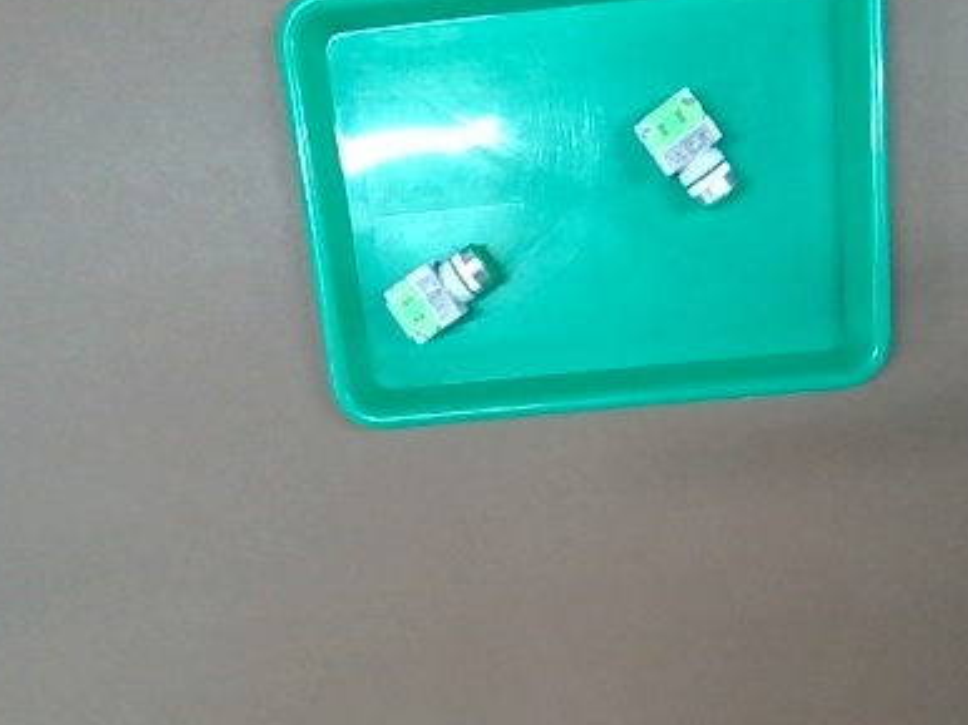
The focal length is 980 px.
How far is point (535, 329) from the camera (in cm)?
60.5
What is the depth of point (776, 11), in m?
0.553
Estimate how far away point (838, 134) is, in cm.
56.7
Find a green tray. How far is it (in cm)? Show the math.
Pixel: (470, 104)
Endpoints: (310, 217), (883, 153)
Size in the image = √((883 - 310)² + (217 - 153)²) = 577 px
True size ≈ 33.3 cm
Depth = focal length · true size / size in the image = 980 · 33.3 / 577 = 56.6 cm
